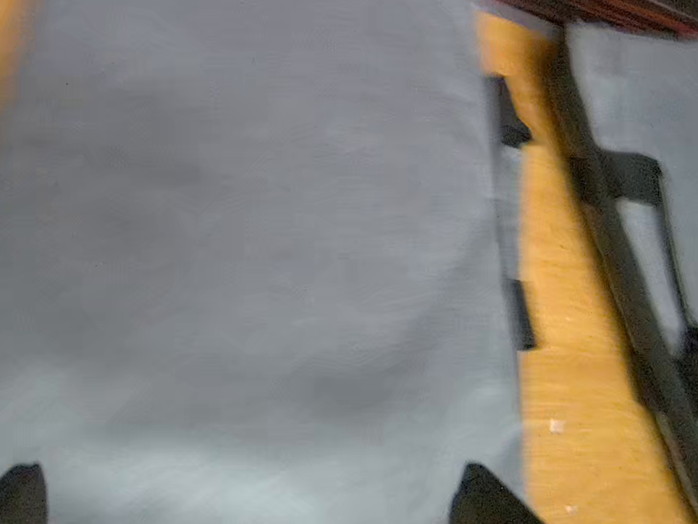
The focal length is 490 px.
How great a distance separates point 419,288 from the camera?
256 mm

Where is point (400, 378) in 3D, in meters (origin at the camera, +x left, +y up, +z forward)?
(-0.019, -0.048, 0.237)

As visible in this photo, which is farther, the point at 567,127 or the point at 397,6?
the point at 567,127

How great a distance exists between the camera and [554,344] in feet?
1.269

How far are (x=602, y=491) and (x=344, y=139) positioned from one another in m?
0.282

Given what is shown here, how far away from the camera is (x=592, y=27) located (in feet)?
1.373

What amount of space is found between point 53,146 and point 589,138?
1.178ft

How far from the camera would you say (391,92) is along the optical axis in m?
0.279

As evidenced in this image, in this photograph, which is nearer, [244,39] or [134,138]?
[134,138]

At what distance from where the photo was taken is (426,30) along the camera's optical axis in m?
0.320

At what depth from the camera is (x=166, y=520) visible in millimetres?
175

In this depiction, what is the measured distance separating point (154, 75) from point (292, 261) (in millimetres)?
100

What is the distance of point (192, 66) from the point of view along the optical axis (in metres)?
0.211

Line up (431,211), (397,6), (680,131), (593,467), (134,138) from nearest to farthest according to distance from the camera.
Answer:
(134,138)
(431,211)
(397,6)
(593,467)
(680,131)

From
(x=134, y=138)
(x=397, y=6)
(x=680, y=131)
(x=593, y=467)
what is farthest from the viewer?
(x=680, y=131)

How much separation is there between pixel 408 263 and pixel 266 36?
129 mm

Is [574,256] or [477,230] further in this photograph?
[574,256]

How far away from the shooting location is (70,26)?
0.182 meters

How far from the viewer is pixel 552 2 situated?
49.5 cm

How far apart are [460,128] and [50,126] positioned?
22.8 centimetres

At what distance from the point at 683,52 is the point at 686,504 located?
335 mm

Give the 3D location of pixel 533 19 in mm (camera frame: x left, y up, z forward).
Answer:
(-162, 210, 483)

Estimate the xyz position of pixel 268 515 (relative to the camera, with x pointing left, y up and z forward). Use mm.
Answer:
(33, -91, 197)
